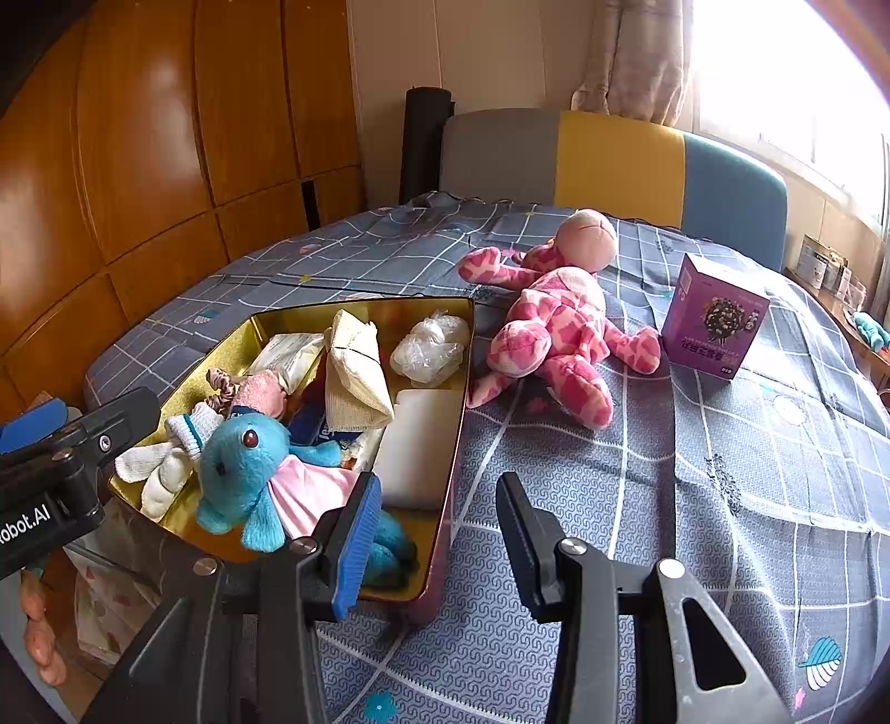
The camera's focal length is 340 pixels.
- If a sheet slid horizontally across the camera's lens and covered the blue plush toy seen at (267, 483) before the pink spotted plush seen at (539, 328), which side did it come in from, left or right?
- left
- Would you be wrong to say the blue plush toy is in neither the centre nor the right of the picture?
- no
